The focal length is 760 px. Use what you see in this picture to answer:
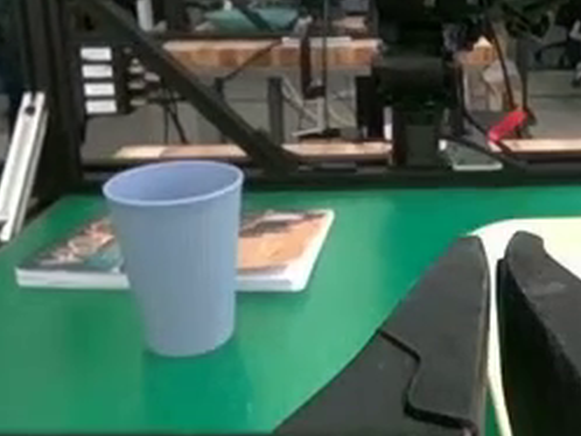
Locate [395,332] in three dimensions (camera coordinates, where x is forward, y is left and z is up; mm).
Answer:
(76, -11, -11)

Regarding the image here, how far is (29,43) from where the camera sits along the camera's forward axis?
30.91 inches

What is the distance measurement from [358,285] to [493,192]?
0.235m

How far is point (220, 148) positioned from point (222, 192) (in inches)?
16.42

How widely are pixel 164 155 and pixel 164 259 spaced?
0.440 metres

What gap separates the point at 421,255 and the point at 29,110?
0.422 metres

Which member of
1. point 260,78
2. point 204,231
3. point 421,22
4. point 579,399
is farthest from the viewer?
point 260,78

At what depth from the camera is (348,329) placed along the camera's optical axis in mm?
511

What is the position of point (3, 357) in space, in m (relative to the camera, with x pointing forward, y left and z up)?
(0.522, 0.174, -0.085)

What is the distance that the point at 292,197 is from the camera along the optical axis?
29.92 inches

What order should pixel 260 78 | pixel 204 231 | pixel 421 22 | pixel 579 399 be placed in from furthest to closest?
1. pixel 260 78
2. pixel 421 22
3. pixel 204 231
4. pixel 579 399

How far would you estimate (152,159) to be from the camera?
2.890ft

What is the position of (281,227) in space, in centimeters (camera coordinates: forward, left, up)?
(67.9, 0.5, -0.7)

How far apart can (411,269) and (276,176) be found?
0.806ft

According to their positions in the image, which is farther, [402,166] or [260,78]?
[260,78]

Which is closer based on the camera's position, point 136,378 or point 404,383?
point 404,383

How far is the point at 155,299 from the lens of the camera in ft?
1.607

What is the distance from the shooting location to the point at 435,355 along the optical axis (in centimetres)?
7.0

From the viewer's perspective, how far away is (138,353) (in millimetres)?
511

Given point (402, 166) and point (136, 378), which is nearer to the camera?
point (136, 378)

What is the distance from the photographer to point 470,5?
2.068 ft

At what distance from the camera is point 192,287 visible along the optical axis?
486 mm

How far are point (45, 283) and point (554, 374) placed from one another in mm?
585
